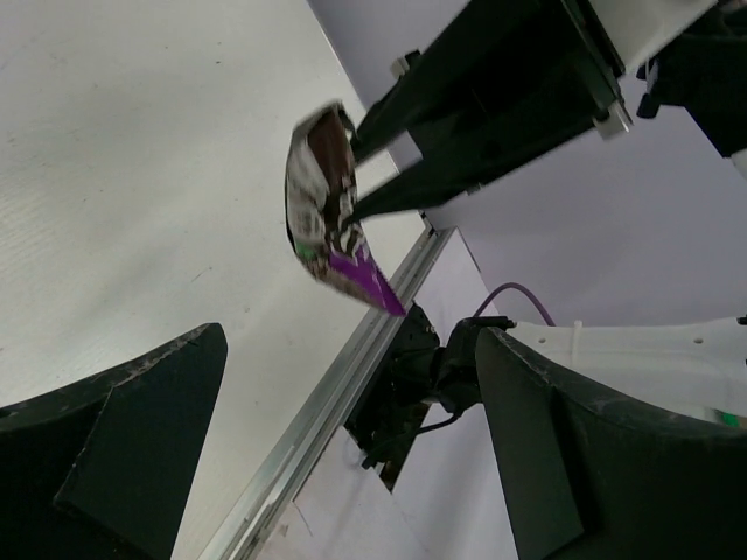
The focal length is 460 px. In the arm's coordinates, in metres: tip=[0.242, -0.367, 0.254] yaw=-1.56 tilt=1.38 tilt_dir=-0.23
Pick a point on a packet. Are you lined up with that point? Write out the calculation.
Packet: at (327, 198)
Where the gripper would land, going straight down: (71, 396)
Gap right in the picture ≈ -0.001 m
Gap up in the picture ≈ 0.056 m
Picture right, in the arm's axes = (cos(yaw), sin(yaw)) = (cos(-1.56), sin(-1.56)) = (0.011, -1.000)
Picture up, in the arm's axes = (-sin(yaw), cos(yaw)) = (1.000, 0.011)
Move = gap right × picture right + gap up × picture up = -0.001 × (0.011, -1.000) + 0.056 × (1.000, 0.011) = (0.056, 0.002) m
New position = tip + move = (0.242, -0.367) + (0.056, 0.002) = (0.298, -0.365) m
Length of the move = √(0.056² + 0.002²) = 0.056 m
Lined up (within 0.02 m)? 0.056 ≥ 0.02, so no
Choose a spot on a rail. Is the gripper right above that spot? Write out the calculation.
Rail: at (339, 397)
Where the gripper would land, going straight down: (71, 396)
Gap right in the picture ≈ 0.243 m
Gap up in the picture ≈ 0.028 m
Picture right, in the arm's axes = (cos(yaw), sin(yaw)) = (cos(-1.56), sin(-1.56)) = (0.011, -1.000)
Picture up, in the arm's axes = (-sin(yaw), cos(yaw)) = (1.000, 0.011)
Move = gap right × picture right + gap up × picture up = 0.243 × (0.011, -1.000) + 0.028 × (1.000, 0.011) = (0.031, -0.243) m
New position = tip + move = (0.242, -0.367) + (0.031, -0.243) = (0.273, -0.610) m
Length of the move = √(0.031² + (-0.243)²) = 0.245 m
Lined up (within 0.02 m)? 0.245 ≥ 0.02, so no
